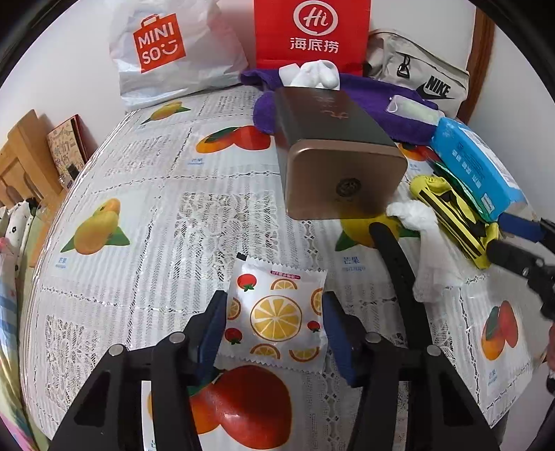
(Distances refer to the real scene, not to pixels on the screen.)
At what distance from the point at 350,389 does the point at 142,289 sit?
14.4cm

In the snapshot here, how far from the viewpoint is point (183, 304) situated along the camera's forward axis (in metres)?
0.116

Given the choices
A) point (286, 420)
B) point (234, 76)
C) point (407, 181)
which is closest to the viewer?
point (286, 420)

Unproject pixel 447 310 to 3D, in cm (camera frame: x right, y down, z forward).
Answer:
(12.8, 6.0, 11.6)

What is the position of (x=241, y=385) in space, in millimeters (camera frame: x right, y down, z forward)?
(-19, 83, 90)

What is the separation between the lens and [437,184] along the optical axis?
6.29 inches

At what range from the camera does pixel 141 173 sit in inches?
7.57

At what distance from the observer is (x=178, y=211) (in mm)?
160

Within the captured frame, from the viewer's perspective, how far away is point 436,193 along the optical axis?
0.161 meters

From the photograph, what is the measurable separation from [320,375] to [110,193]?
244mm

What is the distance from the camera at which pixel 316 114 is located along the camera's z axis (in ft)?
0.455

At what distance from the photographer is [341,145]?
116 mm

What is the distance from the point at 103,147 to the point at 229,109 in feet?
0.694

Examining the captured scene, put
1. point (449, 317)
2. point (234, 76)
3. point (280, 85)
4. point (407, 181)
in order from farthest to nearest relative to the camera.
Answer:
point (234, 76), point (280, 85), point (407, 181), point (449, 317)

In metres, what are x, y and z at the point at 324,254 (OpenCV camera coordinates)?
(0.032, 0.019, 0.141)

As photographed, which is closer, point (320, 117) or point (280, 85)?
point (320, 117)

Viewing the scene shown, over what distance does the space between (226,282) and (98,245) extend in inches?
4.92

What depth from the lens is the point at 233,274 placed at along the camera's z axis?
130 millimetres

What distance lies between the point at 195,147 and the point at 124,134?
0.166 meters

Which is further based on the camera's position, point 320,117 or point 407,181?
point 407,181

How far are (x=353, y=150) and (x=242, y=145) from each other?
0.135 metres

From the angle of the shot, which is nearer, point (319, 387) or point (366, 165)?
point (319, 387)

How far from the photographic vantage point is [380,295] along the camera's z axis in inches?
4.87
